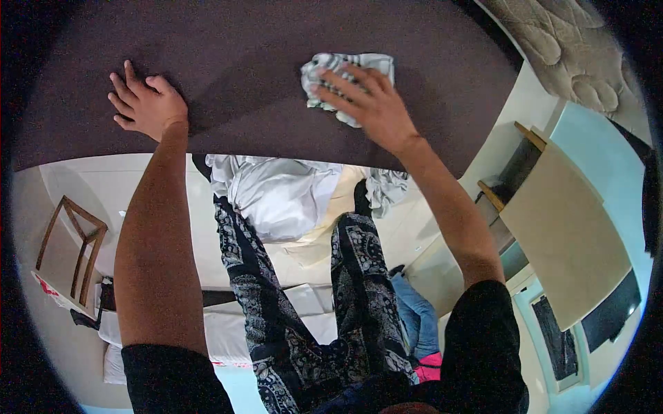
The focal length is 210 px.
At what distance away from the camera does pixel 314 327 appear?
131.8cm

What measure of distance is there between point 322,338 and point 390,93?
5.081 ft

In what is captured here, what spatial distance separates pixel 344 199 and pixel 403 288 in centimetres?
113.1

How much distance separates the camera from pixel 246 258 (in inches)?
21.88

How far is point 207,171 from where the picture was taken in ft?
1.886

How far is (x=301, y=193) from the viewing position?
58.6 centimetres

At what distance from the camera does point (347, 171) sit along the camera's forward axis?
2.249 feet

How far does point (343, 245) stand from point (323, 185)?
11.13 inches

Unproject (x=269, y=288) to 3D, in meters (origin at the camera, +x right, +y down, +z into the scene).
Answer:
(-0.180, 0.226, 0.525)

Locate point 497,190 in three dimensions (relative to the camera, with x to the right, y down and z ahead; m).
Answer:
(1.008, -0.092, 1.044)

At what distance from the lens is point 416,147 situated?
30.0 centimetres

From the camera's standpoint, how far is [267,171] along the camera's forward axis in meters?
0.552

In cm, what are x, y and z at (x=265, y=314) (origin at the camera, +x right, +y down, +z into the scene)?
(-17.9, 27.6, 46.1)

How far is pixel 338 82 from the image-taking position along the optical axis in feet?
0.886

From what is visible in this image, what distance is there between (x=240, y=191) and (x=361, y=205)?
20.08 inches

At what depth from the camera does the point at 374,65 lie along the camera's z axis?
0.266 m
